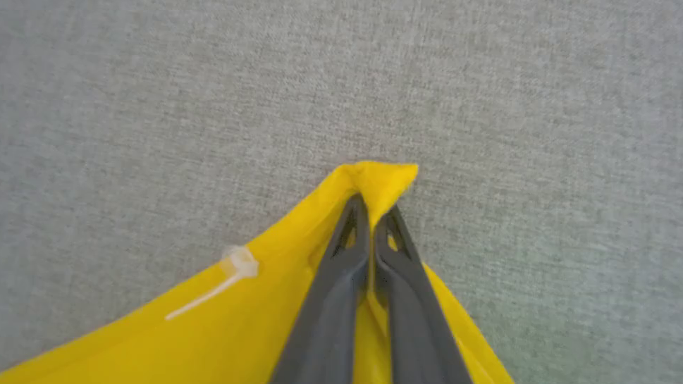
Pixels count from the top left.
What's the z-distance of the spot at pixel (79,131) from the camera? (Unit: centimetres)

about 11.3 cm

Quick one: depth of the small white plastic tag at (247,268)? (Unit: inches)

about 3.8 in

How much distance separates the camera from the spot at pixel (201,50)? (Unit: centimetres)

about 11.1 cm

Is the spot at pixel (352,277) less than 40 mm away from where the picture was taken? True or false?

false

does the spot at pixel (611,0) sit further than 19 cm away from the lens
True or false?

false

